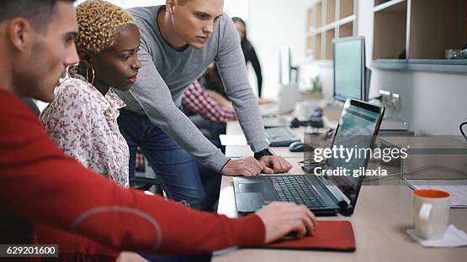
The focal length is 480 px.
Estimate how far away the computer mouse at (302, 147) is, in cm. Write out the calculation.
Endpoints: (288, 147), (313, 147)
Actual size ≈ 10.4 cm
Apparent size = 313 - 288 = 25 px
Depth = focal length * actual size / apparent size = 480 * 10.4 / 25 = 199.7 cm
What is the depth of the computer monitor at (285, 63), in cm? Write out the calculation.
Endpoints: (284, 47), (284, 84)
Actual size ≈ 34.1 cm
Apparent size = 84 - 47 = 37 px
Depth = focal length * actual size / apparent size = 480 * 34.1 / 37 = 442.4 cm
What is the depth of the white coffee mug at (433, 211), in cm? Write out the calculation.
Endpoints: (431, 188), (431, 240)
Actual size ≈ 10.5 cm
Apparent size = 240 - 188 = 52 px
Depth = focal length * actual size / apparent size = 480 * 10.5 / 52 = 96.9 cm
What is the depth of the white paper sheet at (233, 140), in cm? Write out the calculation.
Endpoints: (219, 140), (246, 139)
Actual size ≈ 12.4 cm
Apparent size = sqrt((246 - 219)^2 + (140 - 139)^2) = 27 px
Depth = focal length * actual size / apparent size = 480 * 12.4 / 27 = 220.4 cm
